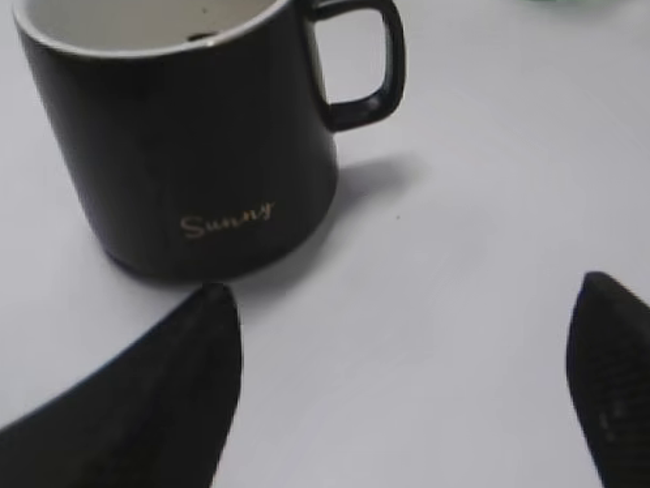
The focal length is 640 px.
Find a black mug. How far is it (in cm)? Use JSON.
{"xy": [242, 136], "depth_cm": 19.5}
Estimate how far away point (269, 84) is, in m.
0.19
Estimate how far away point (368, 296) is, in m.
0.22
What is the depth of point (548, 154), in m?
0.27
